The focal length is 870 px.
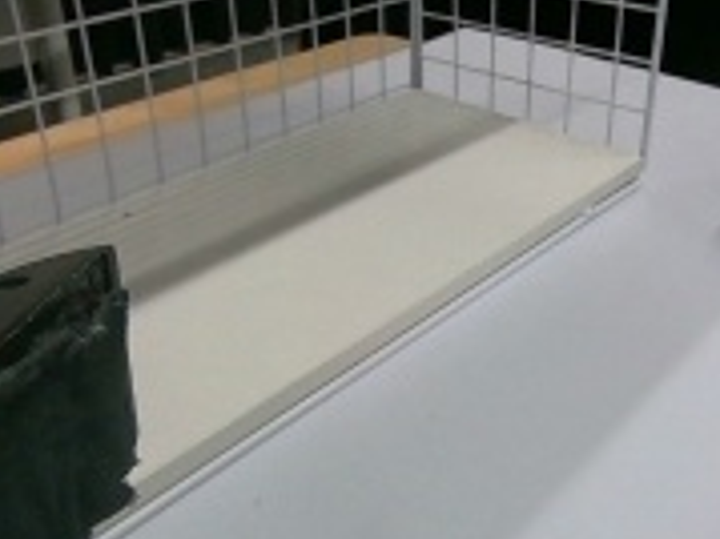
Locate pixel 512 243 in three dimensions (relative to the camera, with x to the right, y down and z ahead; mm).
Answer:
(65, -11, 362)

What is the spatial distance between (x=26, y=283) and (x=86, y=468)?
2.0 centimetres

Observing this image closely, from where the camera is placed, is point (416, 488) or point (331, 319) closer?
point (416, 488)

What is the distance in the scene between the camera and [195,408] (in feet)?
0.912

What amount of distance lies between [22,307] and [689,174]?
419 millimetres

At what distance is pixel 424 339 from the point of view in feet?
1.077

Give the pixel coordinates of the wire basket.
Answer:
(114, 18)

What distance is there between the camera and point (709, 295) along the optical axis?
1.139 ft

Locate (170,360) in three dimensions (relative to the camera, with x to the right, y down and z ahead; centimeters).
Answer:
(-6.2, 3.0, 30.0)

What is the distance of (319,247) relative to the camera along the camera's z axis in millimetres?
361

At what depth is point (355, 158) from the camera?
437mm

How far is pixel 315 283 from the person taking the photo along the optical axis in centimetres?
33.9

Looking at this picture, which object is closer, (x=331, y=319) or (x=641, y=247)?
(x=331, y=319)

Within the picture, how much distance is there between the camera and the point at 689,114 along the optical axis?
0.521 meters

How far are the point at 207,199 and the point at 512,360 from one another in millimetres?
165

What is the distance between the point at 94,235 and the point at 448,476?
7.55 inches

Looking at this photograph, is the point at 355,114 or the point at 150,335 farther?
the point at 355,114

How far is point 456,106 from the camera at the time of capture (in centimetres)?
49.7
